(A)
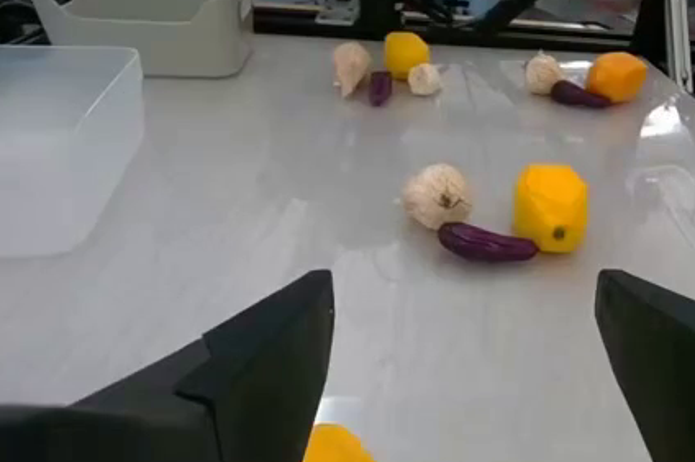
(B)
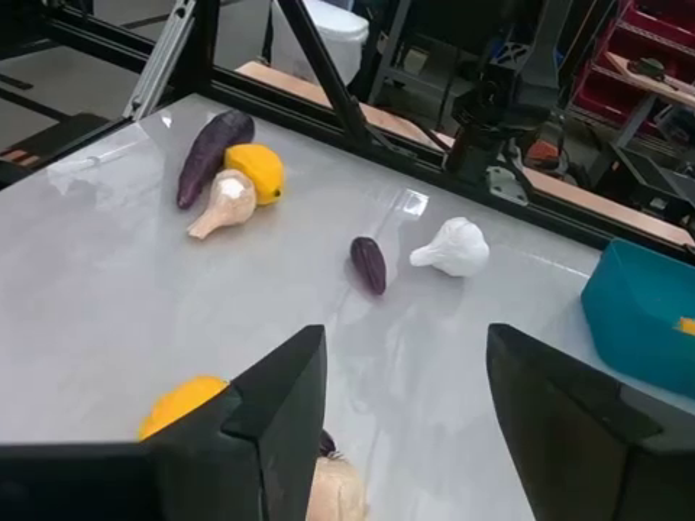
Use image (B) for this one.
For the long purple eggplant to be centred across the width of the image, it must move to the right.
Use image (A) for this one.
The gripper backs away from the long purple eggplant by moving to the left.
